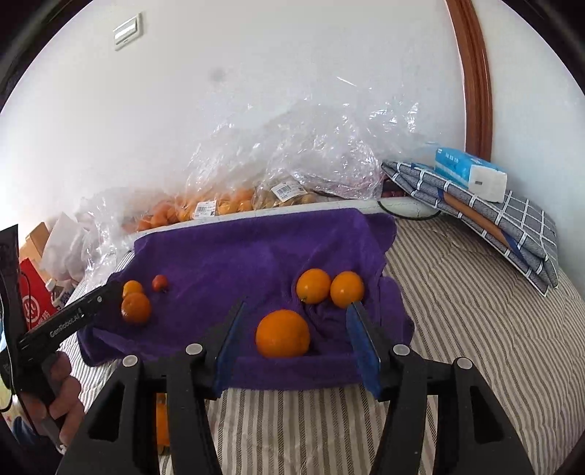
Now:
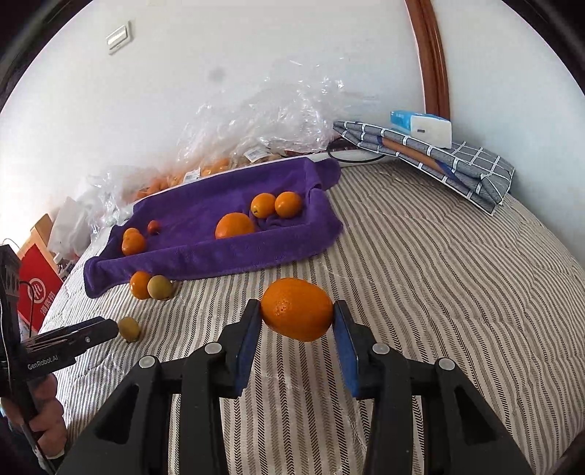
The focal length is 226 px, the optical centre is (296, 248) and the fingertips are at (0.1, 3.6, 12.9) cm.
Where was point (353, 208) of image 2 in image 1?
[418, 291]
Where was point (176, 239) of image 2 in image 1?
[188, 306]
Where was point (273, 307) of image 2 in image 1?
out of view
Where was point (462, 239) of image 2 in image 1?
[523, 334]
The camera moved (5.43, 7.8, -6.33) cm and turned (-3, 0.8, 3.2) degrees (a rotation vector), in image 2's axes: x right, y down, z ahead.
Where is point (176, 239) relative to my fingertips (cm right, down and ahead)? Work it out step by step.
Same point in image 1: (188, 306)
Lens distortion: too large to triangulate
Estimated depth ~ 29.1 cm
Right of the camera ~ -17.3 cm
Down from the camera ~ -1.3 cm
From the fingertips = (right, down, depth) - fingertips = (-17.3, -1.3, 29.1) - (0.1, 3.6, 12.9) = (-17.4, -4.9, 16.2) cm
Between the fingers? no
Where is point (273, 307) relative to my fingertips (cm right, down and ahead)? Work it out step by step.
Same point in image 1: out of view, so can't triangulate
Estimated depth ~ 11.2 cm
Right of the camera = (x - centre x) * depth / focal length = (273 - 296) * 11.2 / 226 = -1.1 cm
Down from the camera = (y - centre y) * depth / focal length = (307 - 248) * 11.2 / 226 = 2.9 cm
From the fingertips = (right, down, depth) - fingertips = (-1.1, 2.9, 11.2) - (0.1, 3.6, 12.9) = (-1.2, -0.7, -1.7) cm
Between the fingers? maybe
